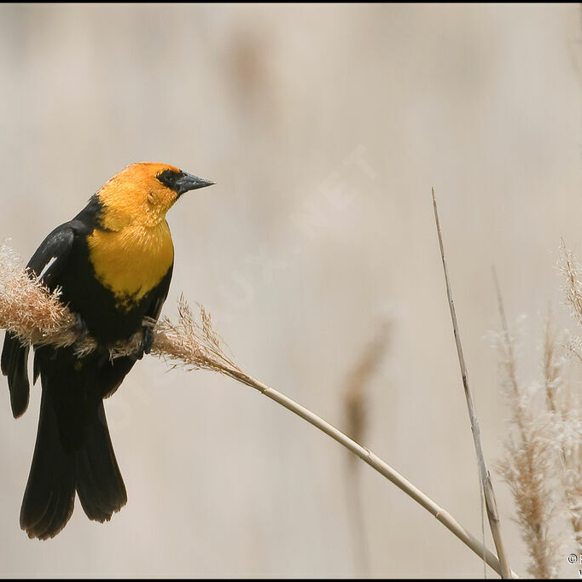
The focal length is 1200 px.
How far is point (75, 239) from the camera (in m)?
0.770
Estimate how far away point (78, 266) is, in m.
0.766
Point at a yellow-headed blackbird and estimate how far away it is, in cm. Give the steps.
Location: (112, 313)
Edge pixels: (43, 538), (137, 164)
Size in the image = sqrt((137 - 43)^2 + (538 - 164)^2) = 386 px
Real size ≈ 24.8 cm
Distance from the camera = focal length * real size / size in the image = 1200 * 24.8 / 386 = 77.1 cm
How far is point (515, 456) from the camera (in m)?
0.546
